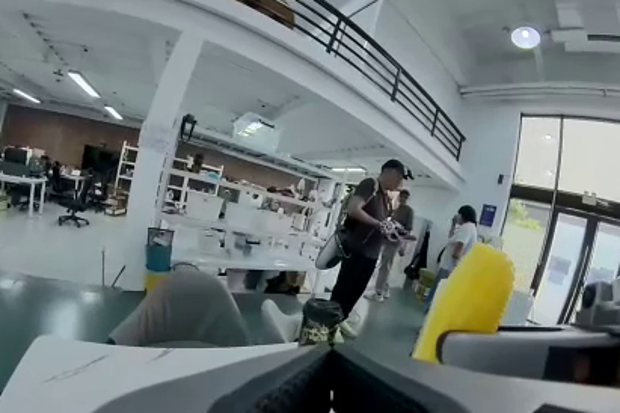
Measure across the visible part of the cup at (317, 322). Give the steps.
Real size: about 7.3 cm
Edges: (302, 320), (338, 325)
Apparent size = sqrt((338 - 302)^2 + (325 - 320)^2) = 36 px
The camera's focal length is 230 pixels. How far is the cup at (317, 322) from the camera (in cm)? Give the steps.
Distance = focal length * real size / apparent size = 230 * 7.3 / 36 = 46.6 cm
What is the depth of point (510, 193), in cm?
382.4
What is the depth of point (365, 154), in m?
4.220
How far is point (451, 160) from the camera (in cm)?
383.8
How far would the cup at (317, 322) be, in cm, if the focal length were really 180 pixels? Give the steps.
Distance = focal length * real size / apparent size = 180 * 7.3 / 36 = 36.5 cm
